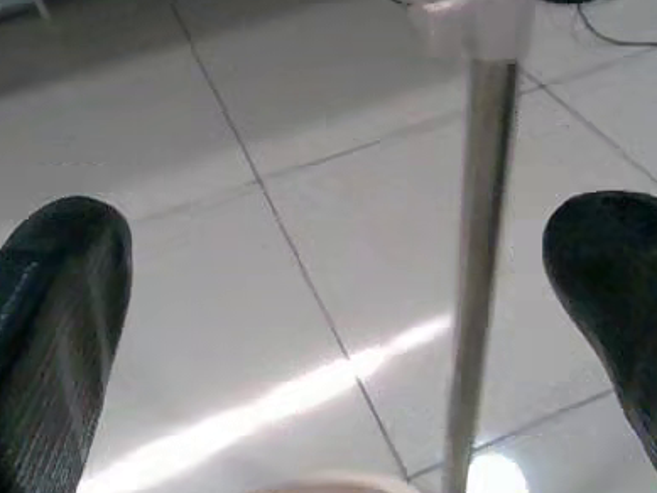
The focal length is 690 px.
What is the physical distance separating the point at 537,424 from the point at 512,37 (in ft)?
2.09

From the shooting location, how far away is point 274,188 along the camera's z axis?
1.05m

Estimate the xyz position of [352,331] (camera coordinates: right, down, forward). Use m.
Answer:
(0.029, 0.105, 0.871)

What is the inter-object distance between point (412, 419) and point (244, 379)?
20.7 centimetres

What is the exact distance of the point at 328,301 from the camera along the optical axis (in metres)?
0.90

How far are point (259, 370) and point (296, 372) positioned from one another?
4.6 cm

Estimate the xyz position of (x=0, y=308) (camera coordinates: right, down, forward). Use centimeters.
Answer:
(-3.2, 0.6, 6.7)

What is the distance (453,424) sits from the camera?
0.40m

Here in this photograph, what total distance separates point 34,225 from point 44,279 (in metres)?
0.02

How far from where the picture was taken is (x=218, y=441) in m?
0.80

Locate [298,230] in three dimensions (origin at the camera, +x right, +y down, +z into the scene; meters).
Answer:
(-0.044, -0.024, 0.990)

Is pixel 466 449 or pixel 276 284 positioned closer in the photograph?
pixel 466 449

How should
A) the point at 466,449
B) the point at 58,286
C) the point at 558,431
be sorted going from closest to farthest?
the point at 58,286
the point at 466,449
the point at 558,431

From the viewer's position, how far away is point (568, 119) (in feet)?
3.56

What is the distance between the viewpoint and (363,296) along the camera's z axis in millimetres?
904

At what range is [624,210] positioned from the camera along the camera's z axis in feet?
0.29

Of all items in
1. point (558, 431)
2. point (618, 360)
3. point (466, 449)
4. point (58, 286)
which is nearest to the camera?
point (58, 286)

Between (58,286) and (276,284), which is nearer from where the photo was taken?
(58,286)

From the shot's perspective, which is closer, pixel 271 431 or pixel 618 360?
pixel 618 360

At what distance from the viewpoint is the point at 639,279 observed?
0.08 m

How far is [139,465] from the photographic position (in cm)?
78.6

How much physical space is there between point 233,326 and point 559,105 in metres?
0.64

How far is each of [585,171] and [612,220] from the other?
97.7 centimetres
